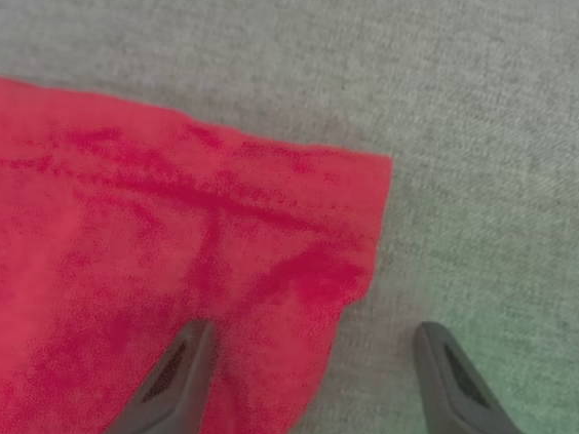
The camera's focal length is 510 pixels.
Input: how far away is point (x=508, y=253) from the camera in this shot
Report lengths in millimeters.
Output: Its depth is about 119 millimeters.
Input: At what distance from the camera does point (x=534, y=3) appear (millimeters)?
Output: Looks like 138 millimeters.
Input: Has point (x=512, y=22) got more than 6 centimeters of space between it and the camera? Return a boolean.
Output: true
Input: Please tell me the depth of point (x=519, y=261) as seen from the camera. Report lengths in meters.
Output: Point (x=519, y=261) sits about 0.118 meters away.
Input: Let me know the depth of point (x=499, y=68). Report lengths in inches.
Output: Point (x=499, y=68) sits about 5.3 inches away.
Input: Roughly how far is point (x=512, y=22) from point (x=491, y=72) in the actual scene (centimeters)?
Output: That's roughly 1.6 centimeters.
